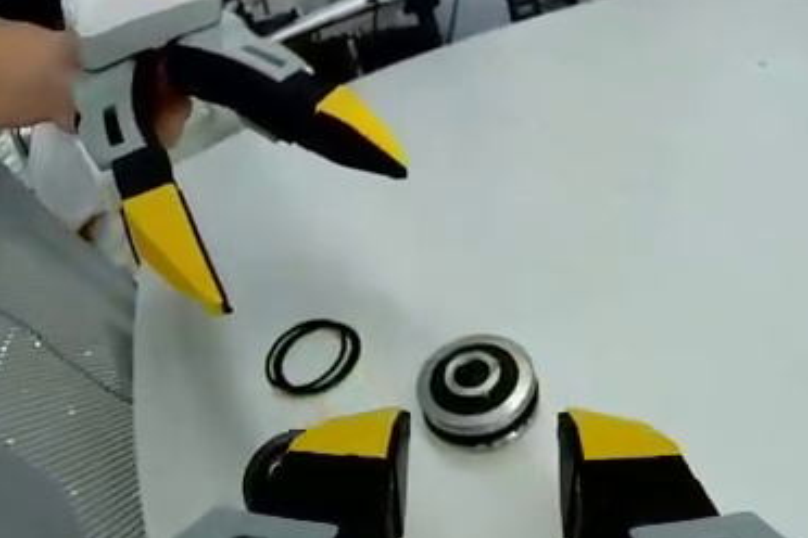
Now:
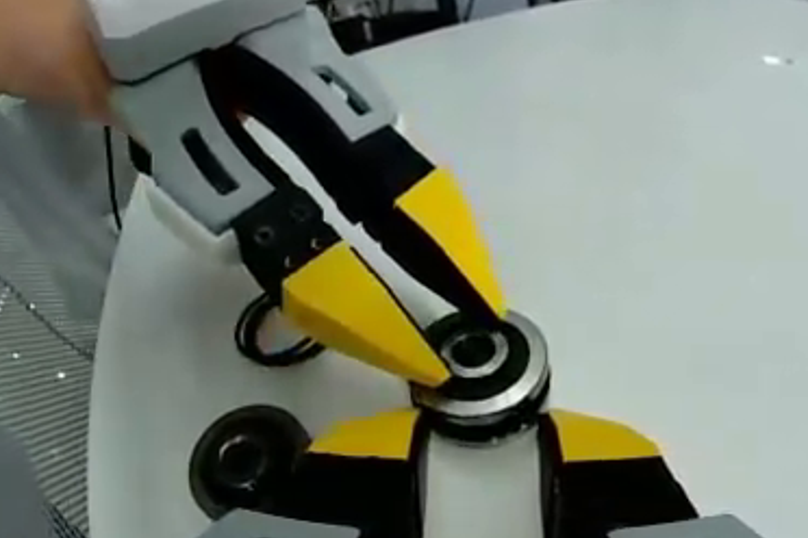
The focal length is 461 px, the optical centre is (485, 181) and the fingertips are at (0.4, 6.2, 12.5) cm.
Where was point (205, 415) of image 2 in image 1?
[250, 446]
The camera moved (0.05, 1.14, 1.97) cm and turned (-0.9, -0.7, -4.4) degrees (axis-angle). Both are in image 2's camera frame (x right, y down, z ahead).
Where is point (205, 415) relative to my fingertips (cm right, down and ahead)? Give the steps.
In image 1: (250, 446)
Lens distortion: too large to triangulate
Depth ≈ 13.1 cm
Right of the camera ≈ -10.3 cm
Down from the camera ≈ 8.6 cm
From the fingertips = (right, down, depth) - fingertips = (-10.3, 8.6, 13.1) - (0.4, 6.2, 12.5) = (-10.7, 2.4, 0.6) cm
Is that point where the fingertips would close? no
